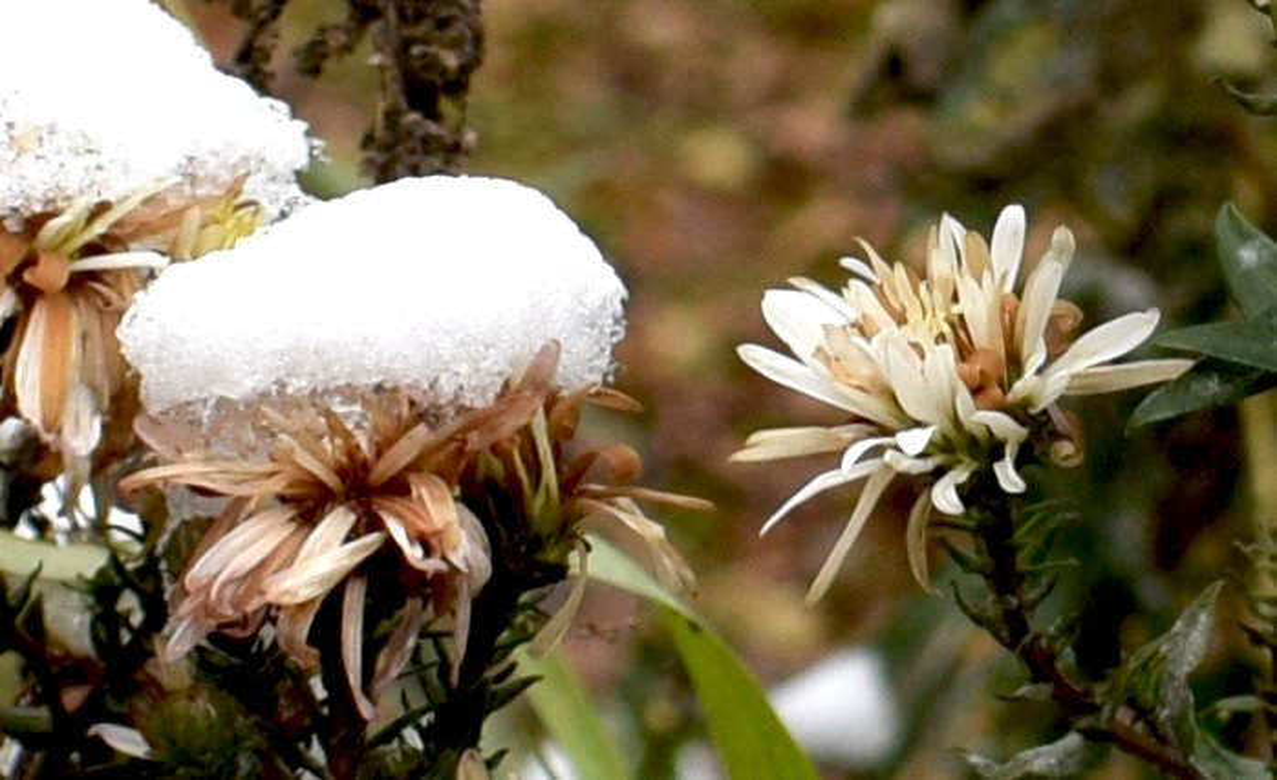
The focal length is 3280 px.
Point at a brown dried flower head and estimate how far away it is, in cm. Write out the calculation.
Location: (390, 519)
Endpoints: (193, 557), (697, 502)
Size in the image = sqrt((697 - 193)**2 + (557 - 502)**2) = 507 px
True size ~ 3.5 cm
Depth = focal length * true size / size in the image = 3280 * 3.5 / 507 = 22.6 cm
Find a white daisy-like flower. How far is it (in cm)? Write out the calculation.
Location: (939, 374)
Endpoints: (734, 458), (1155, 312)
Size in the image = sqrt((1155 - 734)**2 + (458 - 312)**2) = 446 px
True size ~ 3.2 cm
Depth = focal length * true size / size in the image = 3280 * 3.2 / 446 = 23.5 cm
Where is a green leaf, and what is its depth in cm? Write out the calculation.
Location: (1171, 672)
Endpoints: (1153, 729), (1208, 586)
Size in the image = sqrt((1208 - 1153)**2 + (729 - 586)**2) = 153 px
True size ~ 1.1 cm
Depth = focal length * true size / size in the image = 3280 * 1.1 / 153 = 23.6 cm
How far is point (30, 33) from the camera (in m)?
0.252
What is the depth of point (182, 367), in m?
0.232
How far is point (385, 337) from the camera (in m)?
0.230
